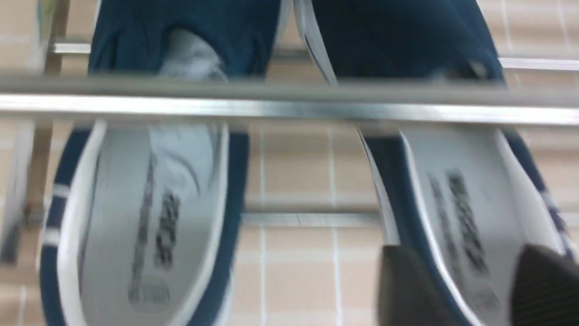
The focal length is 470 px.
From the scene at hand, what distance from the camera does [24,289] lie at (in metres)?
0.29

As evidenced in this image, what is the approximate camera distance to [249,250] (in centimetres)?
31.1

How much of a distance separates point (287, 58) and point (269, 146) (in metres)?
0.08

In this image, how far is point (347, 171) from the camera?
13.29 inches

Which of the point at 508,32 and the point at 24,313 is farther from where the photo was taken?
the point at 508,32

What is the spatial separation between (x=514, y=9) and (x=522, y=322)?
0.36 metres

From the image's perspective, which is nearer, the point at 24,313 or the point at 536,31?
the point at 24,313

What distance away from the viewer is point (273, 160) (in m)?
0.34

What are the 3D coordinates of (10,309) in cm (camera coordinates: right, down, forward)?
(-17.0, 8.9, 28.8)

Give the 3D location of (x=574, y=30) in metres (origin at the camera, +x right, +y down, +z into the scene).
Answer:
(0.236, -0.110, 0.399)

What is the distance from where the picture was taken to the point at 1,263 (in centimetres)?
29.7

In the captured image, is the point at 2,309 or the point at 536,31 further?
the point at 536,31

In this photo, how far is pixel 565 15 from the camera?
0.41m

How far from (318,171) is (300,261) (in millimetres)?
65

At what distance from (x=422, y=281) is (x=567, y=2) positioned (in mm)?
409

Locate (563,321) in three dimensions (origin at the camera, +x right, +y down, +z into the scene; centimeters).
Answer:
(5.5, 3.2, 9.6)

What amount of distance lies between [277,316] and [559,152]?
25.0 cm

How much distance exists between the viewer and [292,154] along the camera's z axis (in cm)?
34.0

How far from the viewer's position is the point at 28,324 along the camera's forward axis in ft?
0.94

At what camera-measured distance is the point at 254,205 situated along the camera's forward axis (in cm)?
32.4

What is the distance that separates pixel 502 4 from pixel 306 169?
228mm
